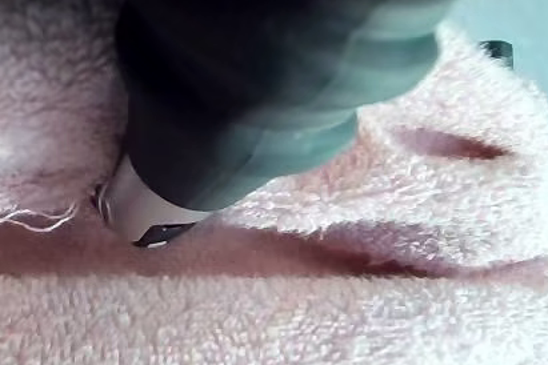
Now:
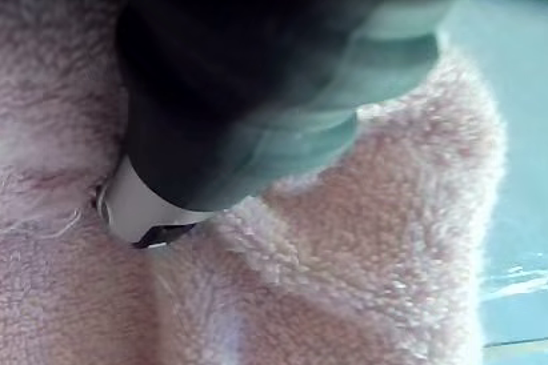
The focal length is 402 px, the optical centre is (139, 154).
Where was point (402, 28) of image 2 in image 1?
on the gripper
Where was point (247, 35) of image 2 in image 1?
on the gripper
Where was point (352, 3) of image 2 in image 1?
on the gripper
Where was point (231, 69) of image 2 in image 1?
on the gripper
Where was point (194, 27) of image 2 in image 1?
on the gripper
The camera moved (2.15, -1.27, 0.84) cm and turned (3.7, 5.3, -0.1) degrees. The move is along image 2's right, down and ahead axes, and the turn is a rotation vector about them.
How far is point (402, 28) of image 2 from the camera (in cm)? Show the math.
Same point in image 1: it moves with the camera, so can't triangulate
Depth: about 5.8 cm
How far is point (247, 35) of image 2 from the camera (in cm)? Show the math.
Same point in image 1: it moves with the camera, so can't triangulate
Depth: about 6.0 cm
